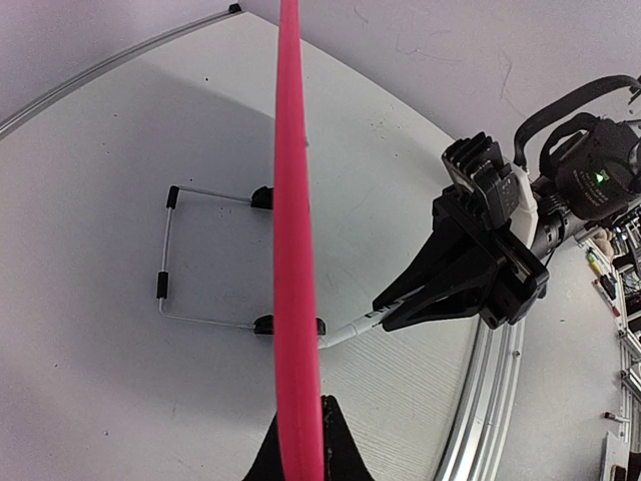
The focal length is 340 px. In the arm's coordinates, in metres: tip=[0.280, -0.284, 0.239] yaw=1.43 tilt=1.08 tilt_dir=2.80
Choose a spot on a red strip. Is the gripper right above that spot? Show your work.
Red strip: pixel (294, 300)
Going straight down, the gripper lands at: (223, 424)
Error right in the picture ≈ -0.023 m (measured in the arm's xy plane; from this camera angle, the point appears right of the landing spot)
Error up in the picture ≈ 0.011 m
Picture right, in the arm's axes = (cos(yaw), sin(yaw)) = (cos(1.43), sin(1.43)) = (0.140, 0.990)
Picture up, in the arm's axes = (-sin(yaw), cos(yaw)) = (-0.990, 0.140)
Move = error right × picture right + error up × picture up = -0.023 × (0.140, 0.990) + 0.011 × (-0.990, 0.140) = (-0.014, -0.021) m
New position = tip + move = (0.280, -0.284) + (-0.014, -0.021) = (0.266, -0.305) m
Distance to move = √((-0.014)² + (-0.021)²) = 0.025 m
Lined up (within 0.02 m)? 0.025 ≥ 0.02, so no
